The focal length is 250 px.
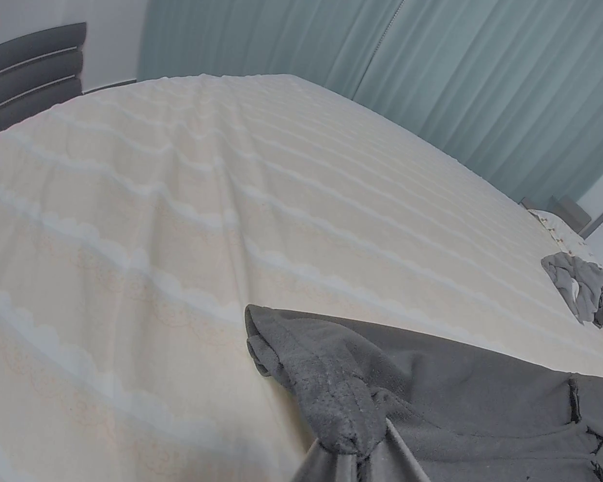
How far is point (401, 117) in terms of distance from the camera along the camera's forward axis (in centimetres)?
133.4

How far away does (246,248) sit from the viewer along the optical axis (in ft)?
0.682

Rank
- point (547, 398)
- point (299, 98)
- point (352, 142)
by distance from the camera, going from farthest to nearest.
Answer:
point (299, 98)
point (352, 142)
point (547, 398)

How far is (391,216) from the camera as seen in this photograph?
1.122 feet

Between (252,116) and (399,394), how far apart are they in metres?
0.501

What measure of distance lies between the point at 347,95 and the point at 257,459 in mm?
1606

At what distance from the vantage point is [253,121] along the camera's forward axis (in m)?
0.448

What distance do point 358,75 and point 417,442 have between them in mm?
1599

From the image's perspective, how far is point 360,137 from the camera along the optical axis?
62.0cm

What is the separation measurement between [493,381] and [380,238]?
199mm

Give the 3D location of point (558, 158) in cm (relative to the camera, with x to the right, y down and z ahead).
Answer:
(157.2, -63.6, 106.8)

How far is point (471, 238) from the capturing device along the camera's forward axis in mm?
403

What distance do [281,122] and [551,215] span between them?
1481 mm

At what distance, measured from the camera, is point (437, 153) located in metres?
1.002

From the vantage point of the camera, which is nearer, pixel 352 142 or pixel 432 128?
pixel 352 142

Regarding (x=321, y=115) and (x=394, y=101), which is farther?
(x=394, y=101)

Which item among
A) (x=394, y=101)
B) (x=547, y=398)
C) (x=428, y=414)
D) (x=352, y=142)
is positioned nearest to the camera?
(x=428, y=414)

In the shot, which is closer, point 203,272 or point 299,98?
point 203,272

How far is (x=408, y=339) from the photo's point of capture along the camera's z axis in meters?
0.166

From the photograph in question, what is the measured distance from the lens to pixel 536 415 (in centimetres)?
13.9

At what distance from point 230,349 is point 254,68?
1.725 m

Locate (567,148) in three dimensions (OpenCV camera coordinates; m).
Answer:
(1.601, -0.703, 1.008)

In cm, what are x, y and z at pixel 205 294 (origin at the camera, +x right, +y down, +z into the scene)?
(-6.5, 3.4, 16.4)
